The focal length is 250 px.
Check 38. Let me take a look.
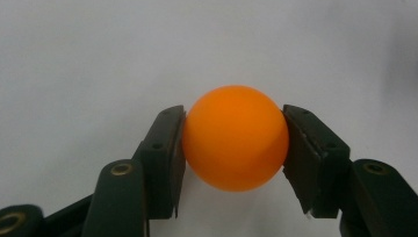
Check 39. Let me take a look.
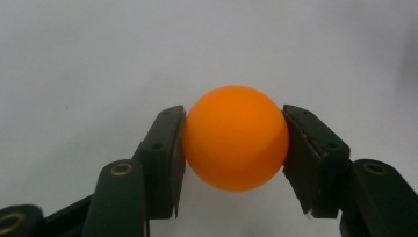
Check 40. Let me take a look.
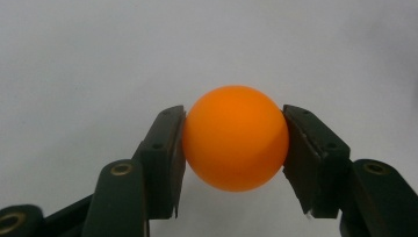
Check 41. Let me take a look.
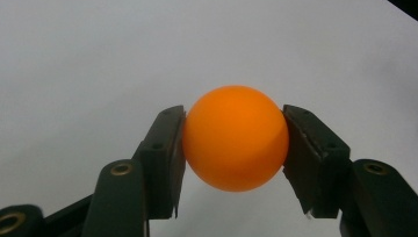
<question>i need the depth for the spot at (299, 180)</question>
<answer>8.4 cm.</answer>
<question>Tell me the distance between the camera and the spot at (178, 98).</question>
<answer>22.3 cm.</answer>
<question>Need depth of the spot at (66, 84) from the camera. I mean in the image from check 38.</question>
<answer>13.6 cm.</answer>
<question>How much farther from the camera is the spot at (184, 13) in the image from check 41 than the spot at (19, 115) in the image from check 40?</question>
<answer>13.6 cm.</answer>
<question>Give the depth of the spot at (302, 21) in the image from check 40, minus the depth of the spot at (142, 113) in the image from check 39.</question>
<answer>10.3 cm.</answer>
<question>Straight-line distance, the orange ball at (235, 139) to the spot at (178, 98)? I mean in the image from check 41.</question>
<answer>15.4 cm.</answer>
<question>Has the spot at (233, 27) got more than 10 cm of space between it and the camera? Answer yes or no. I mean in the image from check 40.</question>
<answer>Yes.</answer>
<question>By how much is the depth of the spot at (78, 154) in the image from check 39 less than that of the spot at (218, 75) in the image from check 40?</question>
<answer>6.4 cm.</answer>
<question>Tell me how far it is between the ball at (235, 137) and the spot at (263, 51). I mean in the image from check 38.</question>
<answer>13.0 cm.</answer>
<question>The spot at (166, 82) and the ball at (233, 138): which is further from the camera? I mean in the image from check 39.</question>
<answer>The spot at (166, 82).</answer>
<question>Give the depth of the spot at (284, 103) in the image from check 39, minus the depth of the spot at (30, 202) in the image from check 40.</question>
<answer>5.2 cm.</answer>
